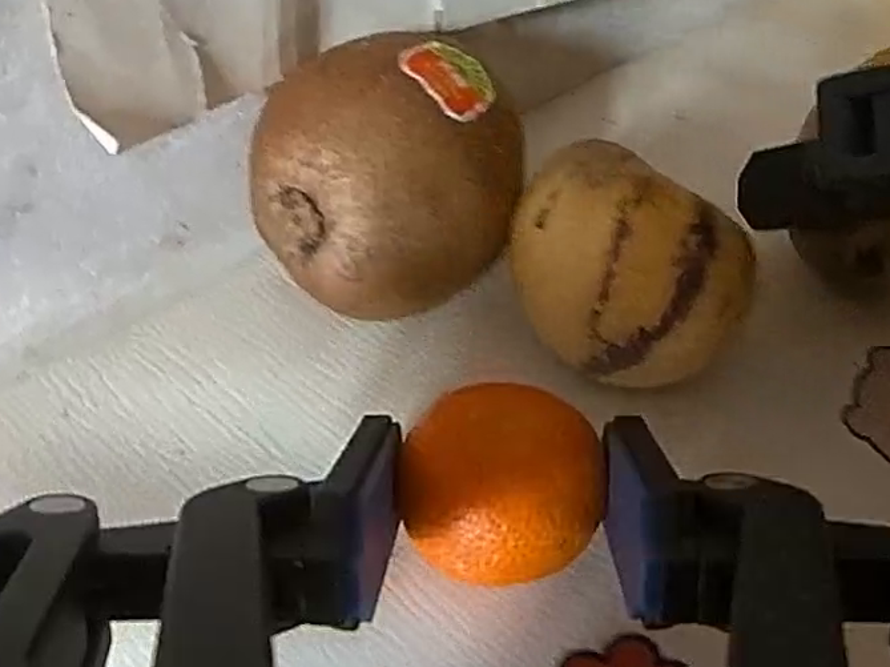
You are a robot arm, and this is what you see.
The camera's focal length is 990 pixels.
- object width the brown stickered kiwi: 5.6 centimeters.
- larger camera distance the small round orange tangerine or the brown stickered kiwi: The brown stickered kiwi.
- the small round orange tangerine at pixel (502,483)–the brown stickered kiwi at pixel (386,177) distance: 6.6 centimeters.
